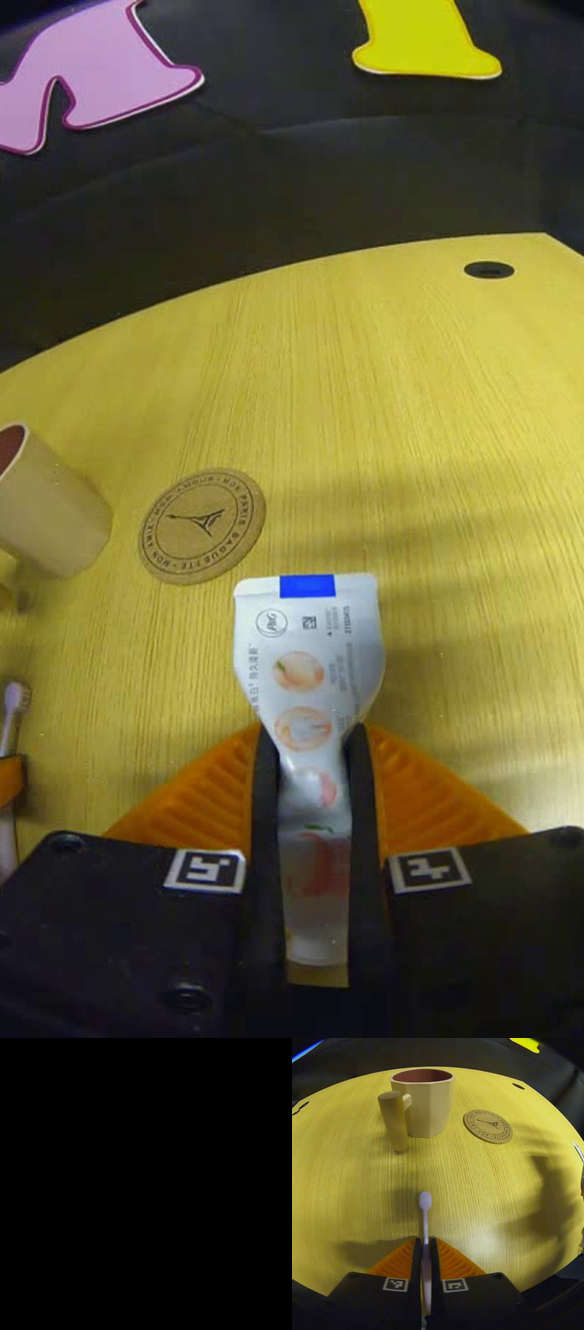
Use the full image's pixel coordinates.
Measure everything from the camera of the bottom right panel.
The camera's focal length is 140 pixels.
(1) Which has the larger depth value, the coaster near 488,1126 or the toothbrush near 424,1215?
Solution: the coaster
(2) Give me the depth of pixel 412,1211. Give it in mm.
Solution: ~152 millimetres
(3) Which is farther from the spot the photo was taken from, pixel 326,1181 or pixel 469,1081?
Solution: pixel 469,1081
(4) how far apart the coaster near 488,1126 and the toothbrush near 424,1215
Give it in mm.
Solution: ~188 millimetres
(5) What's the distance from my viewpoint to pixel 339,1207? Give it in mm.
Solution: ~145 millimetres
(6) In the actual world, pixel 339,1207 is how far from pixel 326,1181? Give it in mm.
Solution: ~53 millimetres
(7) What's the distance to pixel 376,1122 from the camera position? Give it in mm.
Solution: ~196 millimetres
